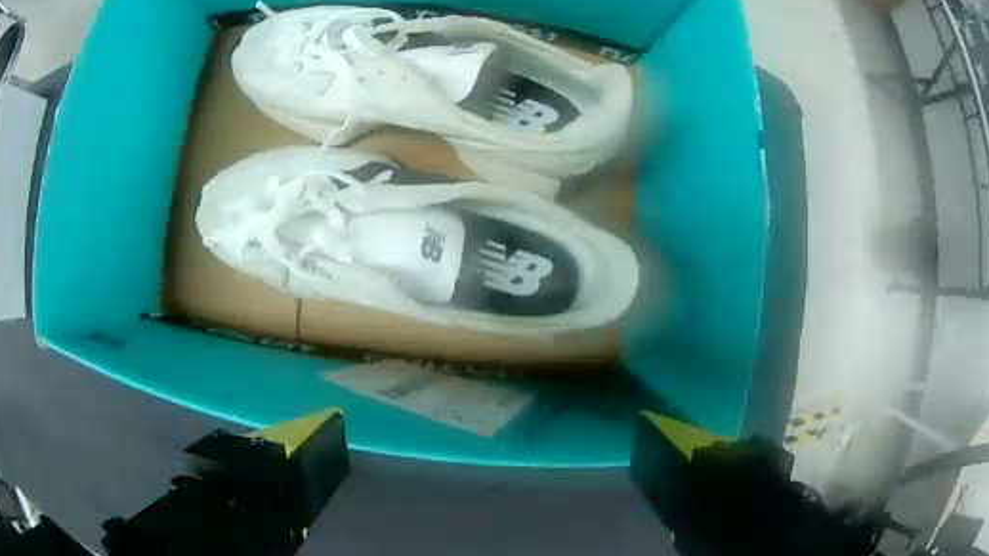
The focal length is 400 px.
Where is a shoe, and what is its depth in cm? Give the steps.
Position in the image: (331, 224)
Edge pixels: (403, 313), (430, 177)
Apparent size = √((430 - 403)² + (313 - 177)²) = 139 px
True size ≈ 7.0 cm
Depth = focal length · true size / apparent size = 400 · 7.0 / 139 = 20.1 cm
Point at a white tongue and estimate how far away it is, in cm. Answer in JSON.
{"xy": [451, 65], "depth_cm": 19.4}
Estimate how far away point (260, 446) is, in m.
0.07
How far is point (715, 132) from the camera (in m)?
0.20
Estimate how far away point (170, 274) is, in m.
0.26
